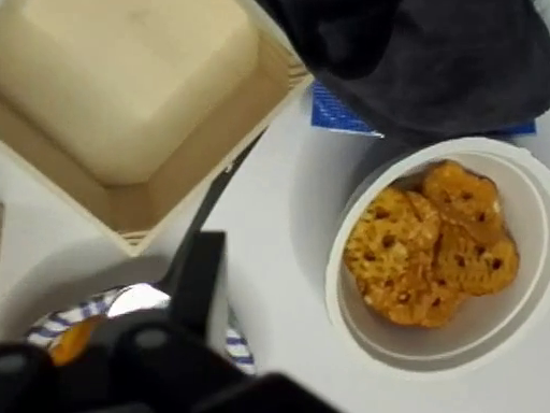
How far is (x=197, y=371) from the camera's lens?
10.9 cm

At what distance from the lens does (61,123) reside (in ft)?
1.393

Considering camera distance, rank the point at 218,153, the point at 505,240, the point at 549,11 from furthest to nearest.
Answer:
the point at 505,240 → the point at 549,11 → the point at 218,153

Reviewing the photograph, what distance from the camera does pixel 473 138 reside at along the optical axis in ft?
1.409

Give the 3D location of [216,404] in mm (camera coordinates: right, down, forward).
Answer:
(-7, 23, 94)

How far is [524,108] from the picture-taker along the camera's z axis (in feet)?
1.374

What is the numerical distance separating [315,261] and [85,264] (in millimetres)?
141

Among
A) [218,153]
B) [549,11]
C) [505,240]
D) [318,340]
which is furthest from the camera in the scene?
[318,340]

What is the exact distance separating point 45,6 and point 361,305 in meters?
0.254

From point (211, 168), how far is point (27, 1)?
126 mm

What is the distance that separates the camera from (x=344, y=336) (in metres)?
0.460

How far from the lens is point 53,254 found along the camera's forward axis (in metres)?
0.454

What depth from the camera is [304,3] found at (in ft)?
1.267

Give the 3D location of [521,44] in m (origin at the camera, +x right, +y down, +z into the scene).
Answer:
(0.127, -0.084, 0.402)

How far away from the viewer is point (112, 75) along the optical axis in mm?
422

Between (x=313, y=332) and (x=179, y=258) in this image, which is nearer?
(x=179, y=258)

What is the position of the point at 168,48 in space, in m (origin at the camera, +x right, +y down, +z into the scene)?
(-0.058, -0.085, 0.423)

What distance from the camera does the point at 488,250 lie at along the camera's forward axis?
1.594 ft

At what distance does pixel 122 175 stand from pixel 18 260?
0.077 metres

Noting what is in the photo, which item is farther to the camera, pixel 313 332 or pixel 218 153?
pixel 313 332

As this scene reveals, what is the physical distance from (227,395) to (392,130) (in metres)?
0.335

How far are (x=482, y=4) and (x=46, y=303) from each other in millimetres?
295
